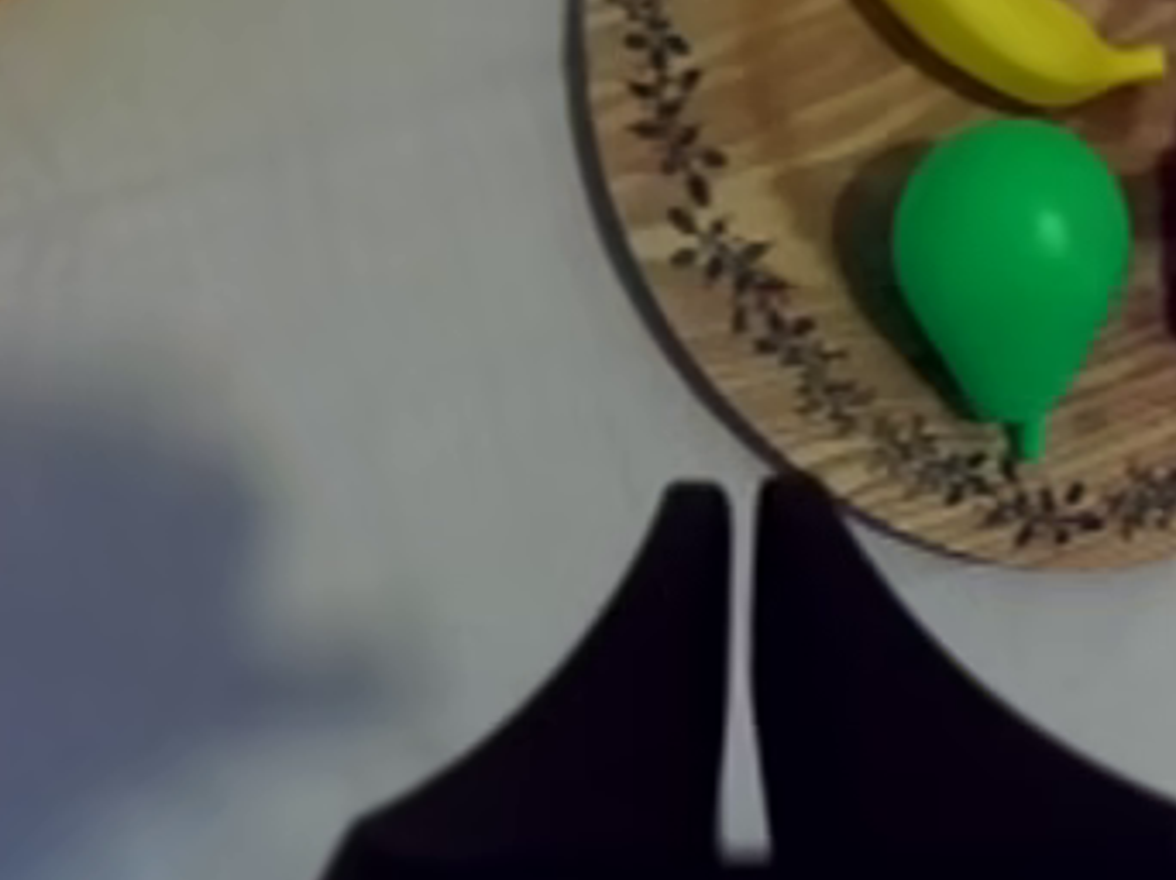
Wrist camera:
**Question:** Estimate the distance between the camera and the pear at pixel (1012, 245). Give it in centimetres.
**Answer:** The pear at pixel (1012, 245) sits about 37.0 cm away.

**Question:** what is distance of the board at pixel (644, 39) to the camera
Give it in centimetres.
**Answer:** 40.3 cm from the camera.

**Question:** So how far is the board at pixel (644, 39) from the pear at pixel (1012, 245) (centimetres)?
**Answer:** My estimate is 12.7 cm.

